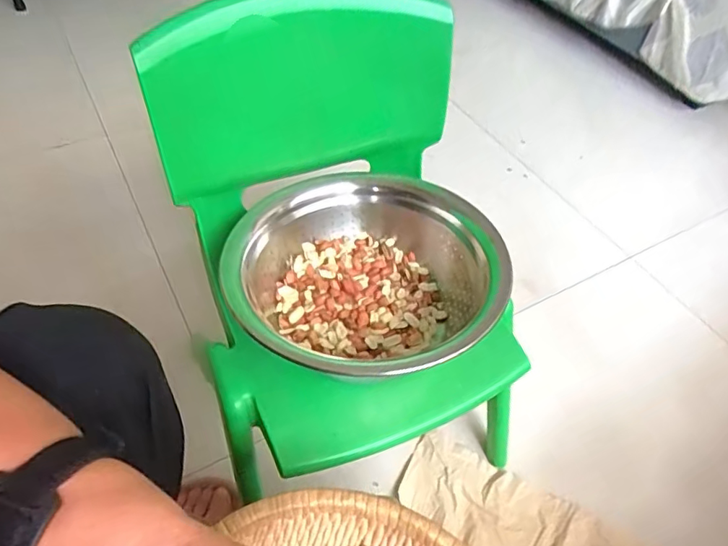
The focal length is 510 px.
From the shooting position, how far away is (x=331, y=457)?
442 mm

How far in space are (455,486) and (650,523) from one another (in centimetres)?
28.8

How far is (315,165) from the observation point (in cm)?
57.0

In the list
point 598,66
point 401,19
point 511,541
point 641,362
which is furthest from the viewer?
point 598,66

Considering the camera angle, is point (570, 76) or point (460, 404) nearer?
point (460, 404)

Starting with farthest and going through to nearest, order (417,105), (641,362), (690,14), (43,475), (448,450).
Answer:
1. (690,14)
2. (641,362)
3. (448,450)
4. (417,105)
5. (43,475)

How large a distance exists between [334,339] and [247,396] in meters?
0.10

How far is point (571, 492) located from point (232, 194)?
2.007 feet

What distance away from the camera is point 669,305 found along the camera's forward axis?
3.011ft

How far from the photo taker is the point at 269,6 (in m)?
0.45

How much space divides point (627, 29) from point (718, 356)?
86.5cm

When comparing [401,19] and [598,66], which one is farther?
[598,66]

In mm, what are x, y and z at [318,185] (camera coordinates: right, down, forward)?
(-50, -96, 564)

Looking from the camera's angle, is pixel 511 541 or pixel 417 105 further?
pixel 511 541

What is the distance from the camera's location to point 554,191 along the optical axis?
110.5 centimetres

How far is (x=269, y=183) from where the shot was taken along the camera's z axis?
1.810 feet

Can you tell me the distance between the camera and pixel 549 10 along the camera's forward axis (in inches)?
61.16

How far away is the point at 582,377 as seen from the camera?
2.725 ft

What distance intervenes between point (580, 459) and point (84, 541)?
714 millimetres

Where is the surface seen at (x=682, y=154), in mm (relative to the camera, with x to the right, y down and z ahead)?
(793, -296, 1279)

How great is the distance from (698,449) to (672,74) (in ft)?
3.00

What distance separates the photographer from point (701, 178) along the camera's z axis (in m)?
1.24

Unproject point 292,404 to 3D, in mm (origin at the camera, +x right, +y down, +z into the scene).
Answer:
(-65, 120, 465)
